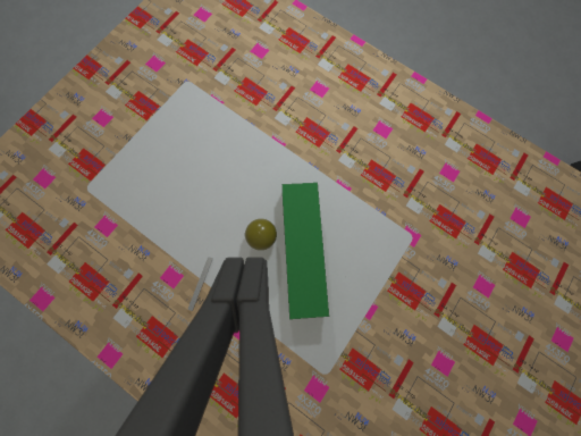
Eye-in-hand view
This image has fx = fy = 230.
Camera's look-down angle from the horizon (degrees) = 80
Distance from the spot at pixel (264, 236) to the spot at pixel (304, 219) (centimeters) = 7.3
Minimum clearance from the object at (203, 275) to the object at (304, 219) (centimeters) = 13.5
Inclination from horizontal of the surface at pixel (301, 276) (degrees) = 0
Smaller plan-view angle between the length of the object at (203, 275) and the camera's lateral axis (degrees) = 72
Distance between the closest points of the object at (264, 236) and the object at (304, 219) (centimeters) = 1.4
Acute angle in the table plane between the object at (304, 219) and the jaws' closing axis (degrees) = 87
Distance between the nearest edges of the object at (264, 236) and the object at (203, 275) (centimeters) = 7.4
